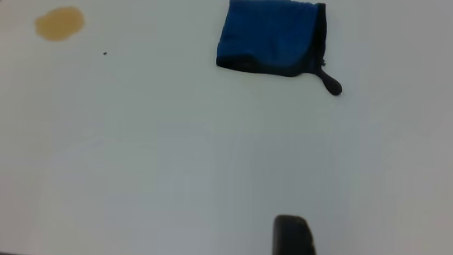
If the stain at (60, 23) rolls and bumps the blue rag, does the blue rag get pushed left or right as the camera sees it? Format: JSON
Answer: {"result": "right"}
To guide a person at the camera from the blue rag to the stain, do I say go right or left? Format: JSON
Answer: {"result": "left"}
